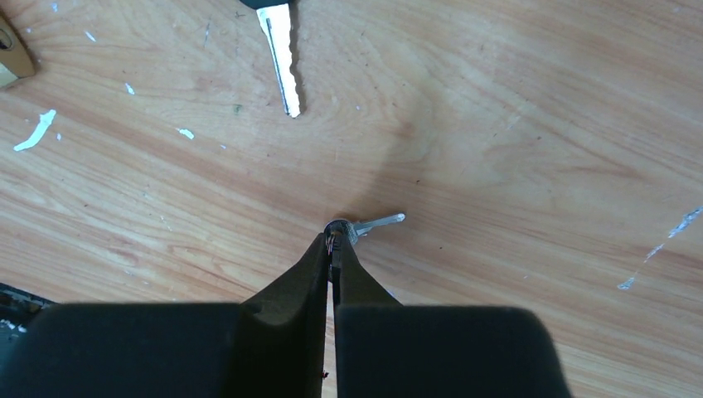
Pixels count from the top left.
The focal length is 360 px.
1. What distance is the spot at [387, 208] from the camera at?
5.7 inches
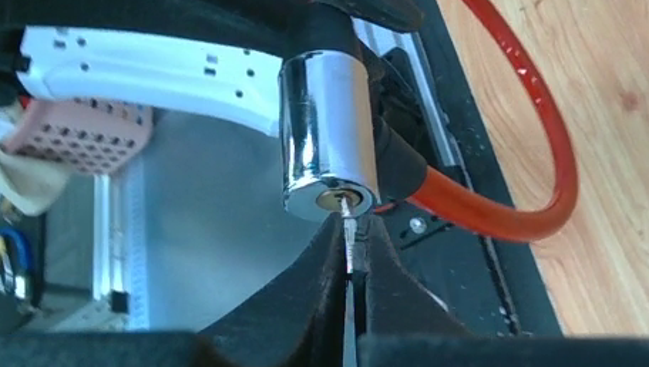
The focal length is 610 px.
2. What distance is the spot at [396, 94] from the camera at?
22.9 inches
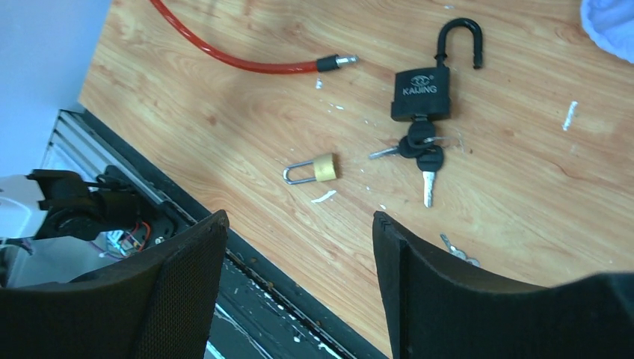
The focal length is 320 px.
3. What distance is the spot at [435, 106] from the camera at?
12.0 inches
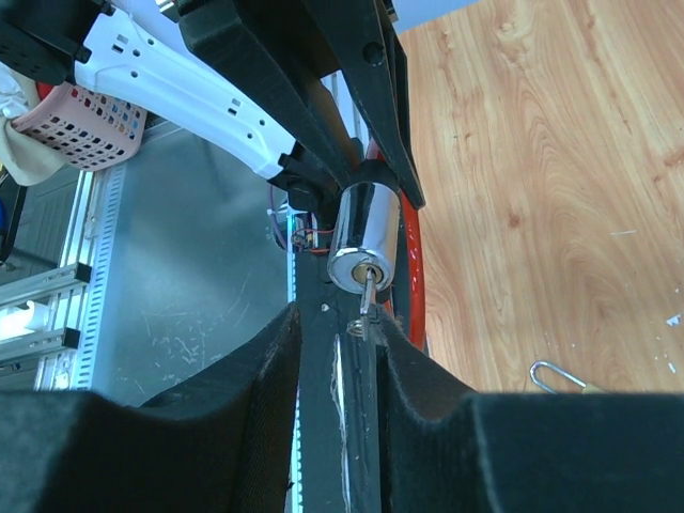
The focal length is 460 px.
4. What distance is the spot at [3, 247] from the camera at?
37.0 inches
